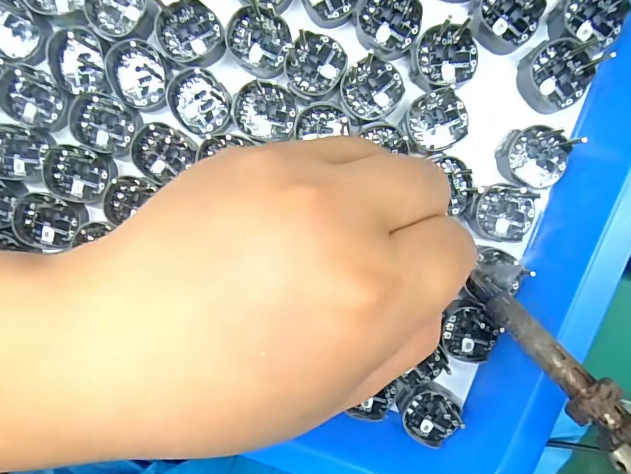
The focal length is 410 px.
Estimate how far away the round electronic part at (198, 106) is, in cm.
18.4
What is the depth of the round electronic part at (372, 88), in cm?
18.0
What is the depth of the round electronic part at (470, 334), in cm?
19.1
